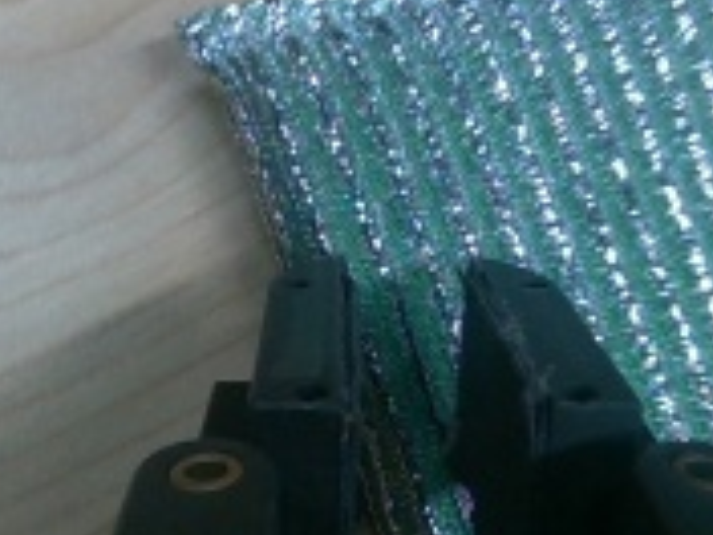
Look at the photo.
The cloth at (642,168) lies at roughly 13.0 cm from the camera.
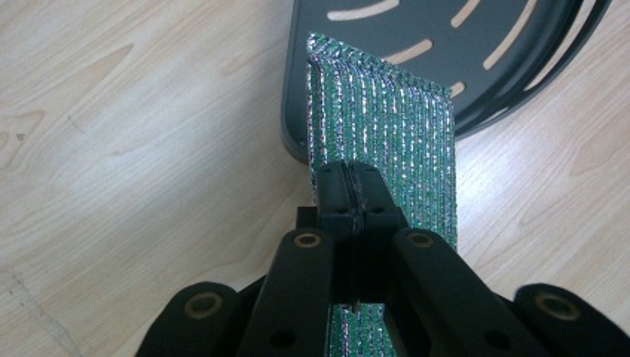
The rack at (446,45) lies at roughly 24.1 cm from the camera.
